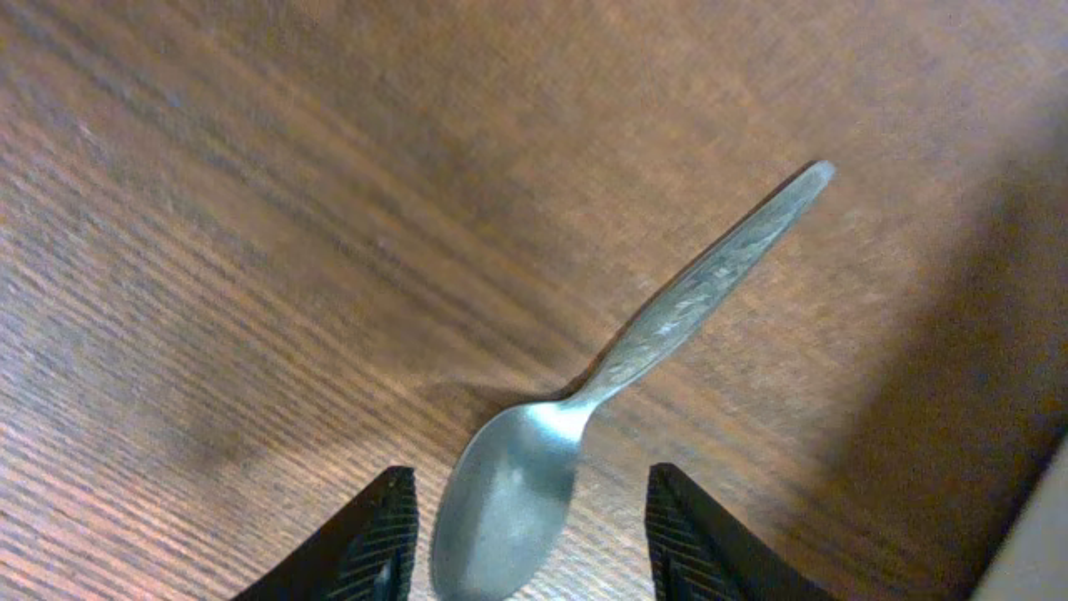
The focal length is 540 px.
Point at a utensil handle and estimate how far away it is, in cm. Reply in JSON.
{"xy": [680, 308], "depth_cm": 12.9}
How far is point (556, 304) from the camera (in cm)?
12.2
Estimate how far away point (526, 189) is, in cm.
12.0
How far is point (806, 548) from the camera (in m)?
0.139
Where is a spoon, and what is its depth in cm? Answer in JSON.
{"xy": [503, 511], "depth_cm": 11.7}
